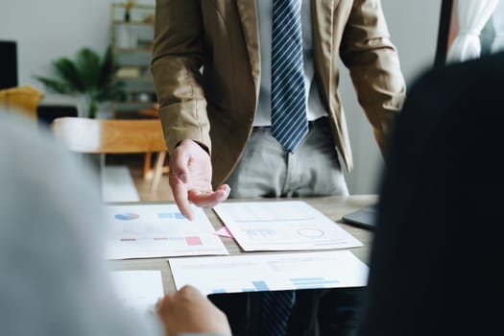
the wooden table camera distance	1.94 metres
